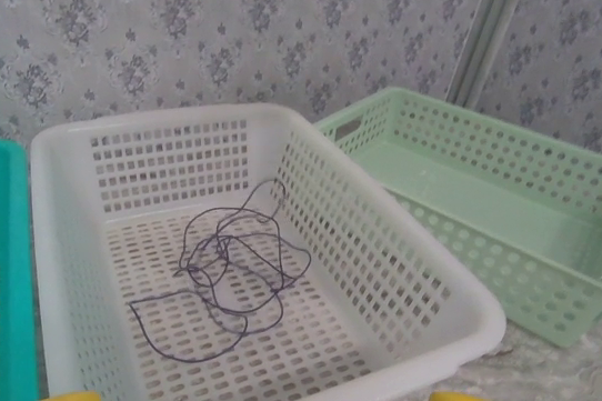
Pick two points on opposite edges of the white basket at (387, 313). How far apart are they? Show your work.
True size ≈ 26.1 cm
Edge pixels: (42, 319), (423, 229)
Size in the image = sqrt((423 - 42)^2 + (319 - 229)^2) = 391 px
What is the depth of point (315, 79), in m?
0.66
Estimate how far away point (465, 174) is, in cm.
59.6
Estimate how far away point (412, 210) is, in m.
0.41
